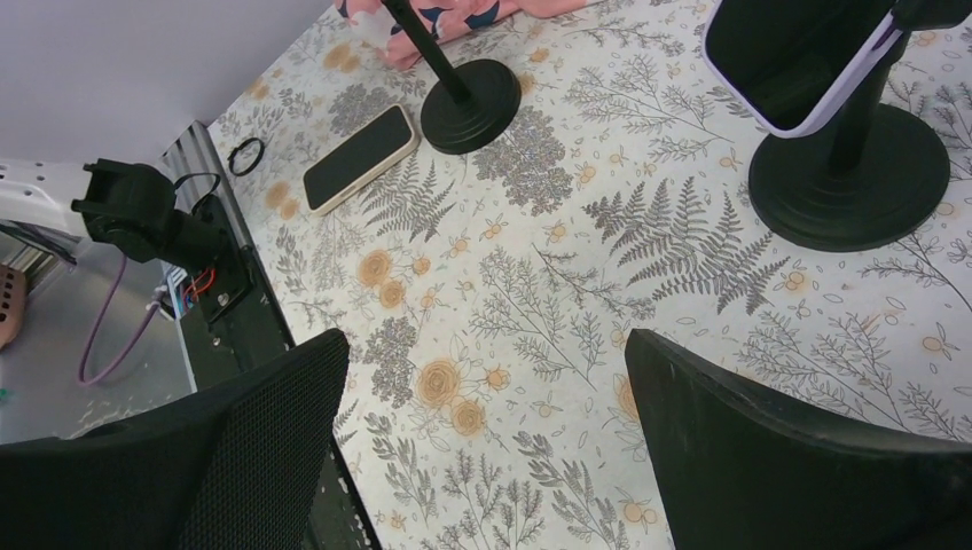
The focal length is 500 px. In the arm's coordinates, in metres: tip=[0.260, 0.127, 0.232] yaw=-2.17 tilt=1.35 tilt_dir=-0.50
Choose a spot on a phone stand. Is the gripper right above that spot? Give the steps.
Phone stand: pixel (470, 108)
Where the gripper would land: (633, 439)
Offset right in the picture: about -0.115 m
Offset up in the picture: about 0.326 m
Picture right, in the arm's axes = (cos(yaw), sin(yaw)) = (cos(-2.17), sin(-2.17)) = (-0.564, -0.826)
Picture up, in the arm's axes = (-sin(yaw), cos(yaw)) = (0.826, -0.564)
Move = offset right * picture right + offset up * picture up = -0.115 * (-0.564, -0.826) + 0.326 * (0.826, -0.564) = (0.334, -0.089) m
Target = tip + move = (0.260, 0.127) + (0.334, -0.089) = (0.594, 0.038) m
Length of the move = sqrt(0.334^2 + (-0.089)^2) = 0.346 m
Lined up (within 0.02 m)? 0.346 >= 0.02, so no
